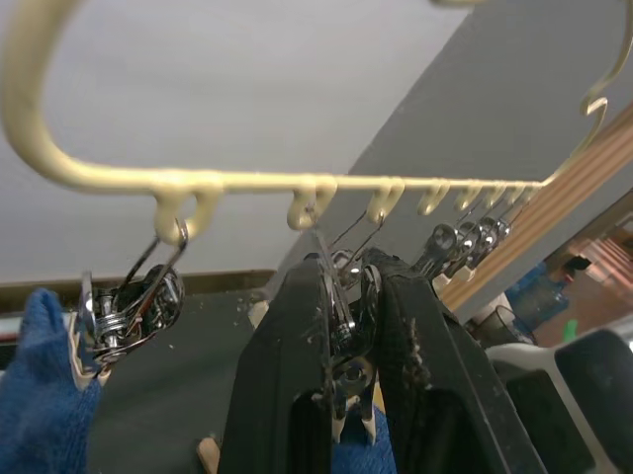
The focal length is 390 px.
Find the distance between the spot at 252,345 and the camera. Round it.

7cm.

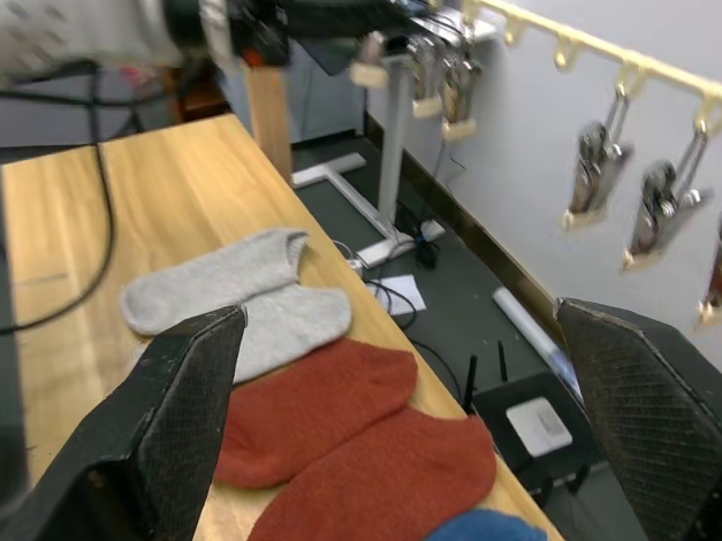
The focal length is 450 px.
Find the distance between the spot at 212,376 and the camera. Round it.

8cm.

